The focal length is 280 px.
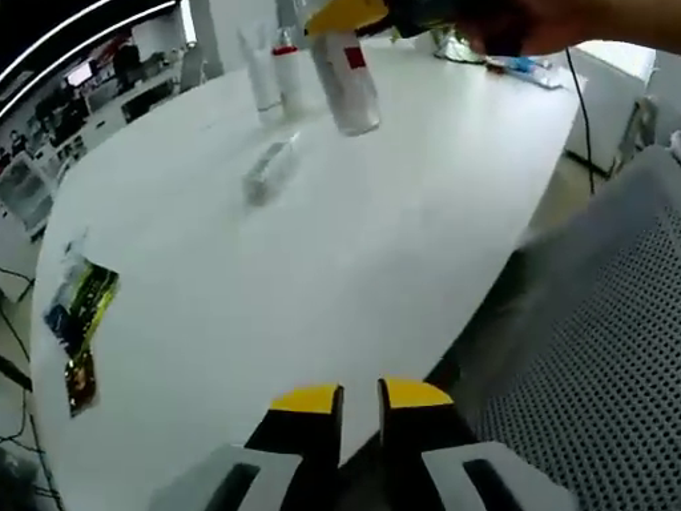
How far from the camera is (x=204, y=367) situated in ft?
0.59

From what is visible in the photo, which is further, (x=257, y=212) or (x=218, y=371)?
(x=257, y=212)

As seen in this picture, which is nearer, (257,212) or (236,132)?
(257,212)

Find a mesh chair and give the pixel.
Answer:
(624, 371)

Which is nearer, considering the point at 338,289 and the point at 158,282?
the point at 338,289

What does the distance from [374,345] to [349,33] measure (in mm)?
201

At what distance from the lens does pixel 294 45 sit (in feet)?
1.19

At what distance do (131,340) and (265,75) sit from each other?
1.272 feet

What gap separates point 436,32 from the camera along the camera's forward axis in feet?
2.37

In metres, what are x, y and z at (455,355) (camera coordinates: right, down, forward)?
(0.078, 0.070, 0.174)

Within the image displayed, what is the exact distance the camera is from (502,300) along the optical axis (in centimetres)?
19.7

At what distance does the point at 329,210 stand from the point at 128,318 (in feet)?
0.75

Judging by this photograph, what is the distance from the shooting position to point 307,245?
0.25m

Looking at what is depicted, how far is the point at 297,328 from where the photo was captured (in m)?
0.20

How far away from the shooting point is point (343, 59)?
14.1cm

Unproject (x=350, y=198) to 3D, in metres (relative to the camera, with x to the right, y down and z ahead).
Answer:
(0.010, -0.057, 0.282)

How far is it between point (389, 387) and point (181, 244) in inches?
10.34

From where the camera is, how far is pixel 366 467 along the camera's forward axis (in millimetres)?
130
